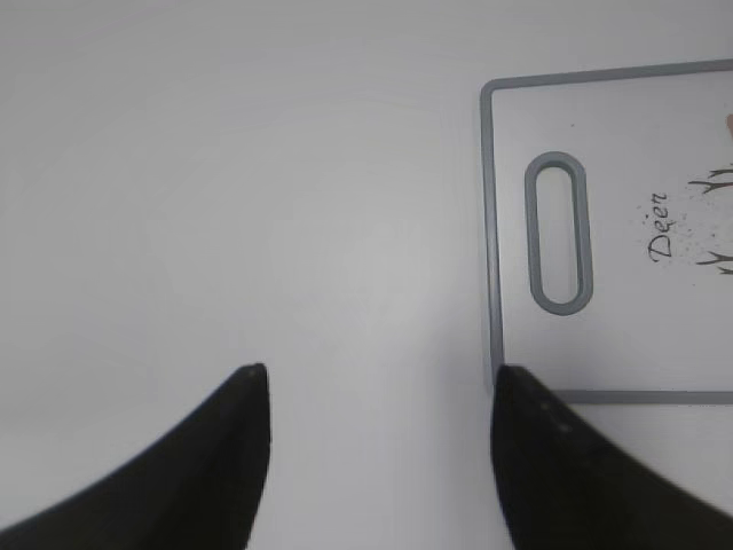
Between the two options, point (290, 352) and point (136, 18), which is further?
point (136, 18)

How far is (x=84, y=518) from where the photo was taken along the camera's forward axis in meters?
0.066

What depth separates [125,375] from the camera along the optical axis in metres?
0.430

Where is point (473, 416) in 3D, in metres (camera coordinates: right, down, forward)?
(0.070, 0.108, 0.383)

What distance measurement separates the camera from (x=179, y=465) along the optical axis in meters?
0.080

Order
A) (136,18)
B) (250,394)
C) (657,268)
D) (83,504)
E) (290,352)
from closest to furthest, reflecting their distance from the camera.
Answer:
(83,504) → (250,394) → (657,268) → (290,352) → (136,18)

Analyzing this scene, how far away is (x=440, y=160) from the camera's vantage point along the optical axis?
15.96 inches

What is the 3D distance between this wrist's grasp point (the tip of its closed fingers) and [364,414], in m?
0.286

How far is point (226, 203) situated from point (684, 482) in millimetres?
366

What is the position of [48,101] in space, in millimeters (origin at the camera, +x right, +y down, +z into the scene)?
(-265, -129, 468)

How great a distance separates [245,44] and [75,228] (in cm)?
19.9

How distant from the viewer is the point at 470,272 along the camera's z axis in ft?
1.292

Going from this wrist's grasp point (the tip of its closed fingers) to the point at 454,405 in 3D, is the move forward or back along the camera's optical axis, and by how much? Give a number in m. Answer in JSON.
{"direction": "forward", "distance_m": 0.266}

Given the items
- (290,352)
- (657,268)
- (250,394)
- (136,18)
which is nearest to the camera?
(250,394)

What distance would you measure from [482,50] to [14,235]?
1.299 feet

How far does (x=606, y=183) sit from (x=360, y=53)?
0.201 meters

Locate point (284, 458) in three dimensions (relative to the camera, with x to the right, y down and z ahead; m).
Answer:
(-0.061, 0.143, 0.402)

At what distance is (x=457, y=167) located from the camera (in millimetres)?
403

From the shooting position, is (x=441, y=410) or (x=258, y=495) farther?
(x=441, y=410)

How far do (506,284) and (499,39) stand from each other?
0.581 feet

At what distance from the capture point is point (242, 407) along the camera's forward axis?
9.8 cm

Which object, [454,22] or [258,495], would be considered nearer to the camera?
[258,495]

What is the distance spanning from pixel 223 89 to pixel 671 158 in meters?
0.327

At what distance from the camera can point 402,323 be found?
1.306 feet

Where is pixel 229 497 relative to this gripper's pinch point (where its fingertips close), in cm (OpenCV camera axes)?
(-2.5, 0.7, -2.7)

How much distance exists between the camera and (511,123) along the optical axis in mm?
392

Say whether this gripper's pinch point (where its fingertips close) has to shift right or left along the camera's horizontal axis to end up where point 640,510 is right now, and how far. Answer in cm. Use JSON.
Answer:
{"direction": "right", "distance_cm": 3.1}
